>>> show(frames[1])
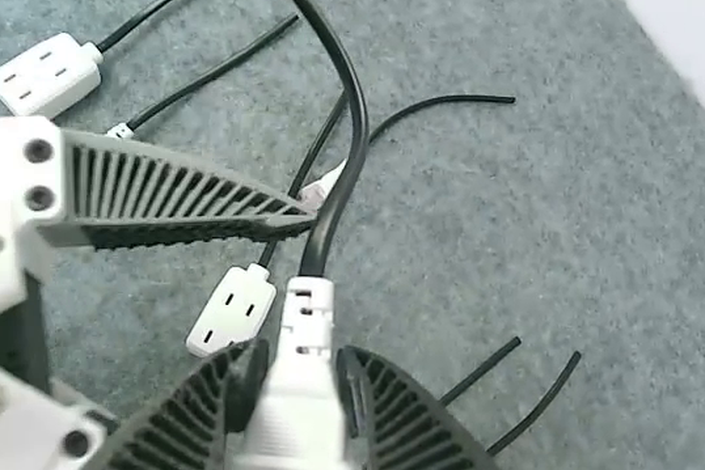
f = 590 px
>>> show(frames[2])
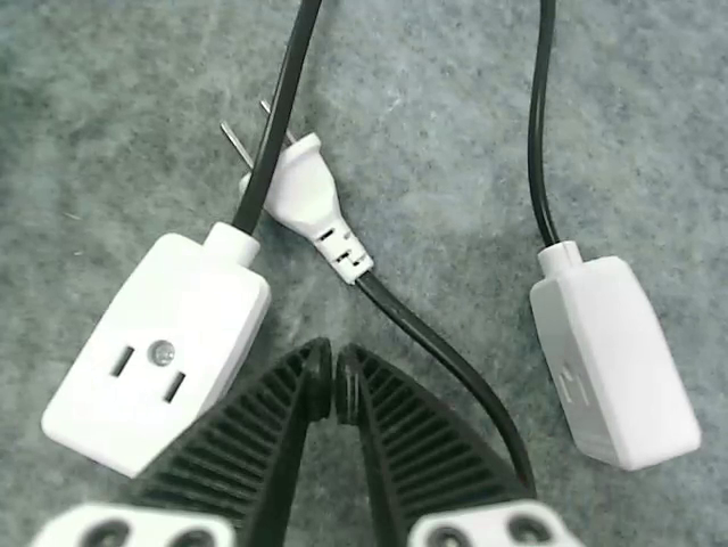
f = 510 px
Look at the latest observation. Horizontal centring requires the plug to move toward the left.
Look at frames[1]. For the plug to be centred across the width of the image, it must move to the right.
